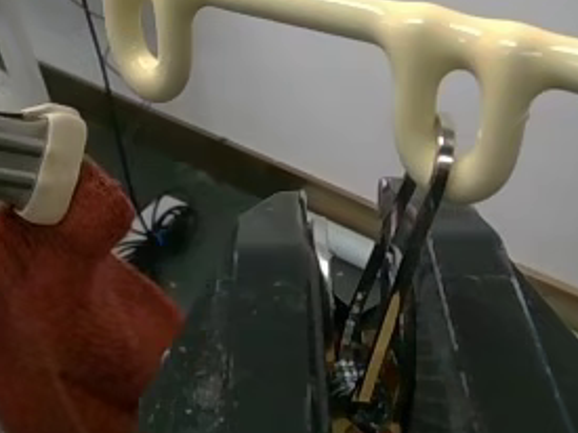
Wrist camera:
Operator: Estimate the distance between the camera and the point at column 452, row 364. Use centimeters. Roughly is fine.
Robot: 7 cm
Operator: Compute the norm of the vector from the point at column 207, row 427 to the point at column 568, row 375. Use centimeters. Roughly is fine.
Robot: 3 cm
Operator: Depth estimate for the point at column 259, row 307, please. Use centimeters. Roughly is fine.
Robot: 7 cm
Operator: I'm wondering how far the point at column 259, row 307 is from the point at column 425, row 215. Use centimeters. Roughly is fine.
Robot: 2 cm
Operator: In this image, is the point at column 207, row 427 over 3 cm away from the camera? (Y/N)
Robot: Y
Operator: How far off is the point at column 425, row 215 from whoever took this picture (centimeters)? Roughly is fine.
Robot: 8 cm
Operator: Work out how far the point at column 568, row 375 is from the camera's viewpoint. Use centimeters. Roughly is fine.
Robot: 7 cm
